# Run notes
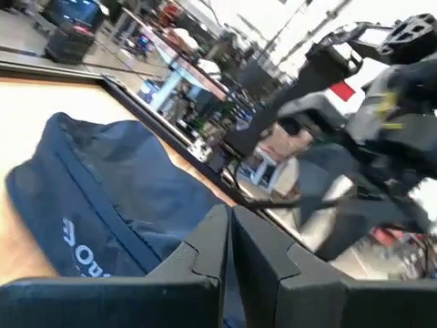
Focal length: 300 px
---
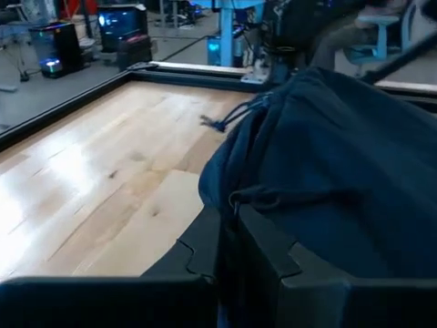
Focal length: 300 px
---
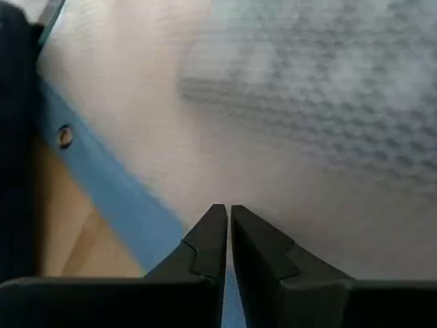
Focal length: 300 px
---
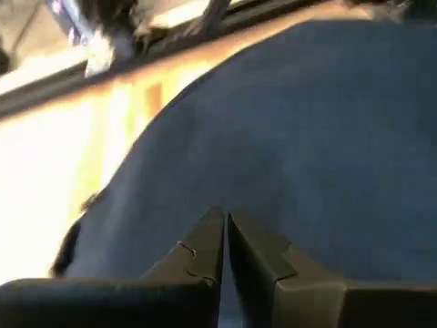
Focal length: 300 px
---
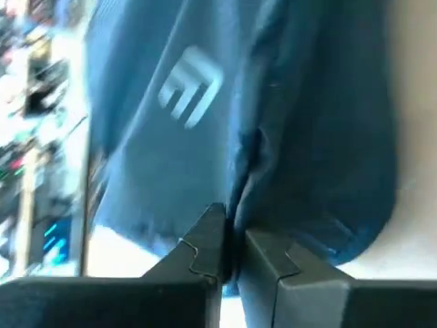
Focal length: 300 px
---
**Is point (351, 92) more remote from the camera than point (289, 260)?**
yes

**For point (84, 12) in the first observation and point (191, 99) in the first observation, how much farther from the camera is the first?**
101.7 cm

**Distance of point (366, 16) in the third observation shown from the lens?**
10.4 cm

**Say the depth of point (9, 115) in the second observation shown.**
268.8 cm

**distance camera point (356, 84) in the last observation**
16.0 cm

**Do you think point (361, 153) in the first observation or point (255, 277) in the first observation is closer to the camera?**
point (255, 277) in the first observation

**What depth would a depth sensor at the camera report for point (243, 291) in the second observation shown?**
8.4 cm

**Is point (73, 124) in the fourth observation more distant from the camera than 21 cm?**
yes

